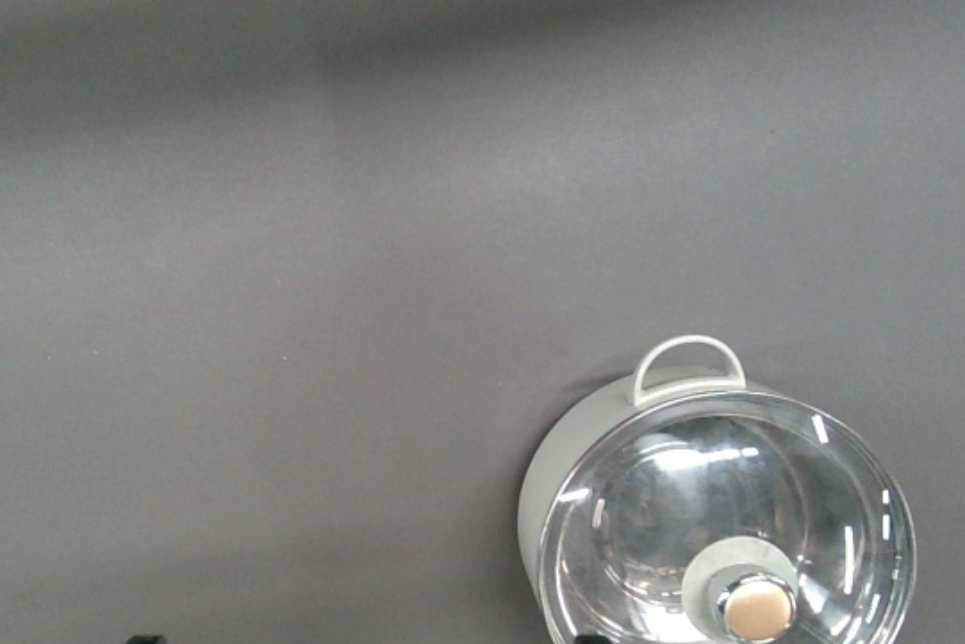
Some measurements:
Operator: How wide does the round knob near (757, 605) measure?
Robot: 0.043 m or so.
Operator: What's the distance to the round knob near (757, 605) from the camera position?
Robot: Roughly 0.393 m from the viewpoint.
